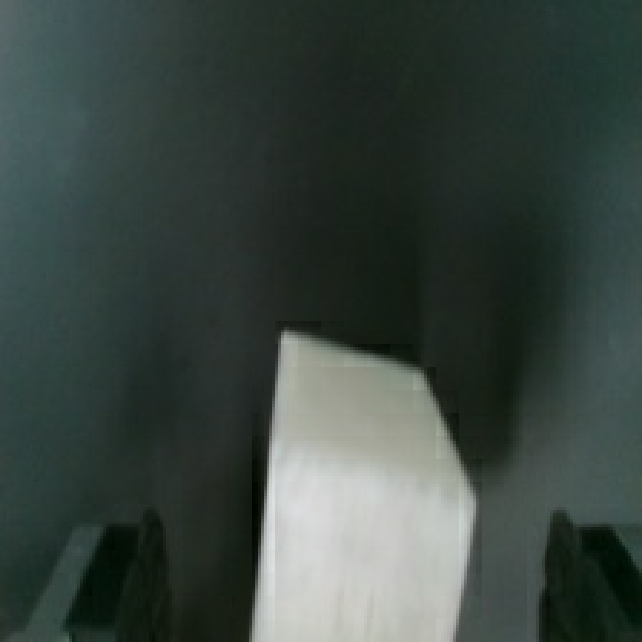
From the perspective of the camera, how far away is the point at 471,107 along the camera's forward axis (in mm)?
88

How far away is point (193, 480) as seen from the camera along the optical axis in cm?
9.4

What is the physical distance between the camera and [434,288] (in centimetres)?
9.3

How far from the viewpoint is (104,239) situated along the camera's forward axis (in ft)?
0.28

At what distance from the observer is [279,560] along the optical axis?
6.7 centimetres

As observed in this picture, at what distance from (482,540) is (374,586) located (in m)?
0.04

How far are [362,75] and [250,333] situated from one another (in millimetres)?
36

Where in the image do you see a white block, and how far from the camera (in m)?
(359, 488), 0.065 m

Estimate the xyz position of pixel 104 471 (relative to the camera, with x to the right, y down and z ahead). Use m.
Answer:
(-0.045, 0.018, 0.093)

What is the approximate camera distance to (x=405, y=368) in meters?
0.09

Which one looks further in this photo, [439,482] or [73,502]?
[73,502]

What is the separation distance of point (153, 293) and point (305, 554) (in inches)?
1.73

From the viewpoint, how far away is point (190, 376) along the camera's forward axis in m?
0.09

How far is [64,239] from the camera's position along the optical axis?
0.09 meters

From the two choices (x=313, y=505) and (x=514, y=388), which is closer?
(x=313, y=505)

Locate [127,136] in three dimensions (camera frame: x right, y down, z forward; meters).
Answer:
(-0.037, -0.019, 0.085)

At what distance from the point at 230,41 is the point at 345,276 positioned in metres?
0.03

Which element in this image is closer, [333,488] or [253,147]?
[333,488]
